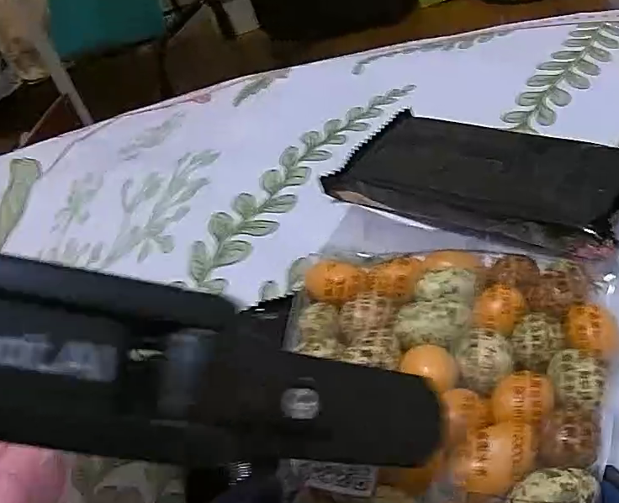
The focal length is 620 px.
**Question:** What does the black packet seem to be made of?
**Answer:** It seems to be made of thin plastic film.

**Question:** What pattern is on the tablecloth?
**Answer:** It has green leafy sprigs on a white background.

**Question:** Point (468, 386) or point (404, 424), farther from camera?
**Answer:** Point (468, 386)

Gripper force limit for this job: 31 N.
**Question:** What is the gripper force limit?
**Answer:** 31 N

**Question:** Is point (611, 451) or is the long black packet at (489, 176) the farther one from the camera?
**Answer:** The long black packet at (489, 176)

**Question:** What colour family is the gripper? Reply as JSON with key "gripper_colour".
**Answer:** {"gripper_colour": "black"}

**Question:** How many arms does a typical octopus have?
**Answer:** Eight

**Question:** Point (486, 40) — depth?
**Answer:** 35.0 cm

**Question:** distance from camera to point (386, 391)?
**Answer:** 10.6 cm

